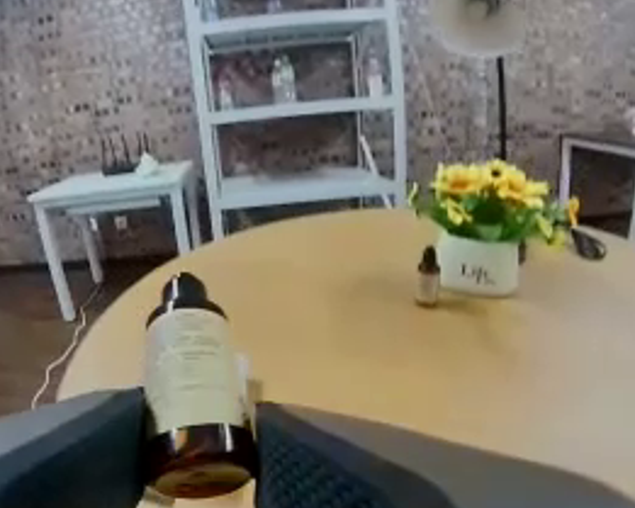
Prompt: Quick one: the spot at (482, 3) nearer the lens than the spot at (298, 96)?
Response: yes

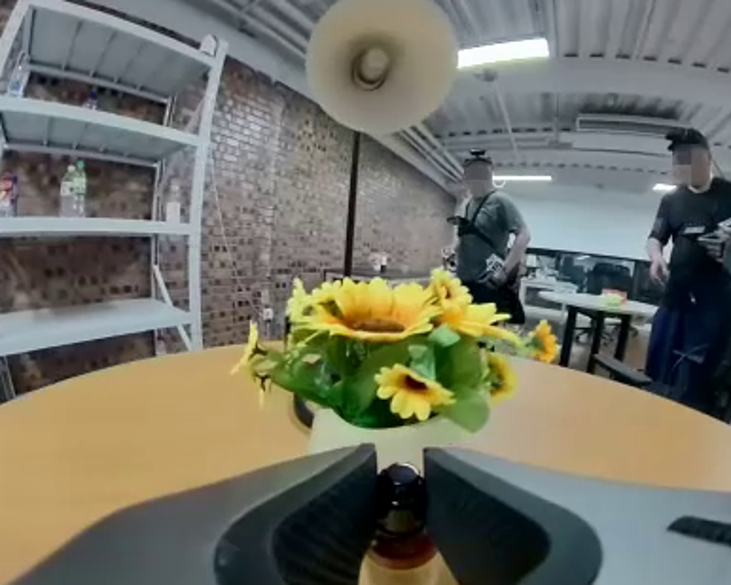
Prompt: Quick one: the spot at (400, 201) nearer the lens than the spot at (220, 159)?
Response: no

